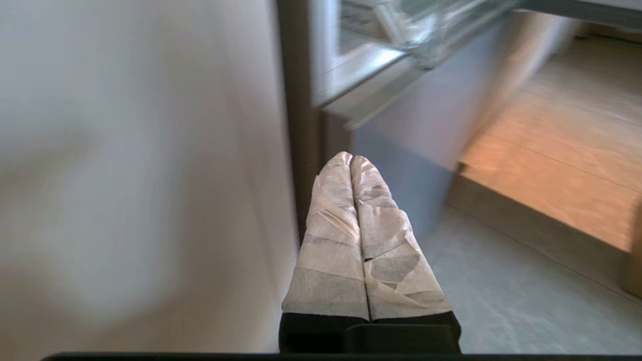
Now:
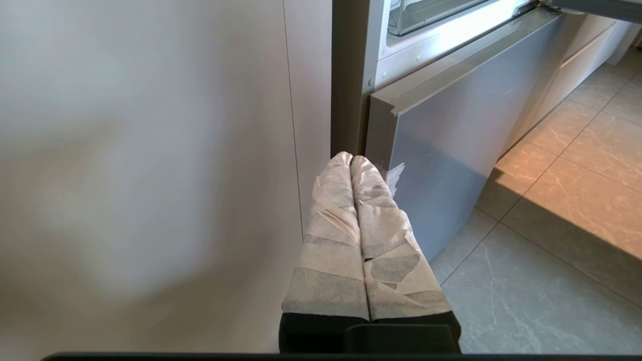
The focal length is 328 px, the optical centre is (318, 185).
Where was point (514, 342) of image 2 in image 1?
[490, 333]
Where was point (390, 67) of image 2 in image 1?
[341, 78]
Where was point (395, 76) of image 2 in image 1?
[348, 86]
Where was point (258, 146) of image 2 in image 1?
[204, 174]
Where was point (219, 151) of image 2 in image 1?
[159, 185]
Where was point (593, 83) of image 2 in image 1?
[542, 73]
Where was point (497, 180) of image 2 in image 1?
[462, 173]
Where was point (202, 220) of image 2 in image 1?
[149, 260]
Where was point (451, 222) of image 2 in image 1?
[421, 221]
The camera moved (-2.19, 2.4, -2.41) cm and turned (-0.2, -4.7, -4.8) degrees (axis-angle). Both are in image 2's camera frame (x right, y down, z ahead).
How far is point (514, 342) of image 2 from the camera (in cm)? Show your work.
Same point in image 1: (490, 333)
Lens distortion: small
Corrected for the turn = (490, 333) rotated by (0.2, 4.7, 4.8) degrees = (512, 354)
Disparity in y = 354 - 342 = 12 px
Pixels from centre = 354 - 185 = 169 px
Depth = (focal length * move down - pixels from centre * move ahead) / disparity = (328 * 2.4 - 169 * (-2.41)) / 12 = (787.2 - (-407.29)) / 12 = 1194.49 / 12 = 99.5 cm
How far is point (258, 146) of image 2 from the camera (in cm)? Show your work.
Same point in image 1: (204, 174)
Lens distortion: small
Corrected for the turn = (204, 174) rotated by (0.2, 4.7, 4.8) degrees = (235, 165)
Disparity in x = 235 - 258 = -23 px
Pixels from centre = 235 - 318 = -83 px
Depth = (focal length * move right - pixels from centre * move ahead) / disparity = (328 * (-2.19) - (-83) * (-2.41)) / (-23) = (-718.32 - 200.03) / (-23) = -918.35 / (-23) = 39.9 cm
